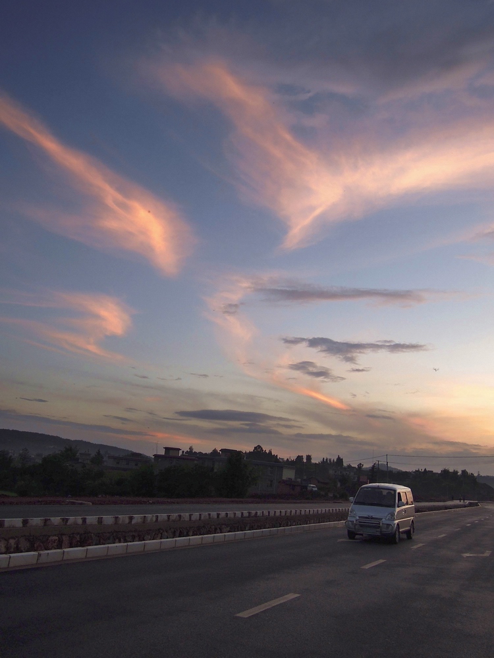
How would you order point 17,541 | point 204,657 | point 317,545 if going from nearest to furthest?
1. point 204,657
2. point 17,541
3. point 317,545

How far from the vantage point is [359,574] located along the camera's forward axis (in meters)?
11.9

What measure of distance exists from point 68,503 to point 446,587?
71.4 feet

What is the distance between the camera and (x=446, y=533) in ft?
85.1

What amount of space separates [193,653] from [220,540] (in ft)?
36.5

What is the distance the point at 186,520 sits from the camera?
2170cm

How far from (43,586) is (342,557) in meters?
8.59

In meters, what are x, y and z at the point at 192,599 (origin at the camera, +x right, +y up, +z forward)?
(-0.85, -4.24, 8.45)

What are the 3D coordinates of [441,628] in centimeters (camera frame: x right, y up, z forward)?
(281, -431, 777)

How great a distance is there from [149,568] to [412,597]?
506cm

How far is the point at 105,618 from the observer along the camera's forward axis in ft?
23.2

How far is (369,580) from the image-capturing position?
11266 millimetres

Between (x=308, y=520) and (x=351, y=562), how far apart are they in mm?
11761

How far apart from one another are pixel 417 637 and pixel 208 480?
68.9m

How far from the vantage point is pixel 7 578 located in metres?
9.04

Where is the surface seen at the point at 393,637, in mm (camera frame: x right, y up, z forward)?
(1938, -4081, 7129)

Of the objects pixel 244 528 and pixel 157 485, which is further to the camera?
pixel 157 485

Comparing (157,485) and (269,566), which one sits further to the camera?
(157,485)

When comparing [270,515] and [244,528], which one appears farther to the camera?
[270,515]

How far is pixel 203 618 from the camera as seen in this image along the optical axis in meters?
7.30

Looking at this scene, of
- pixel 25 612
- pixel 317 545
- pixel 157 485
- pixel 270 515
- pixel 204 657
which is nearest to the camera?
pixel 204 657

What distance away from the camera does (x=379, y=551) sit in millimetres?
16750

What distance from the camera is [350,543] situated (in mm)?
18219
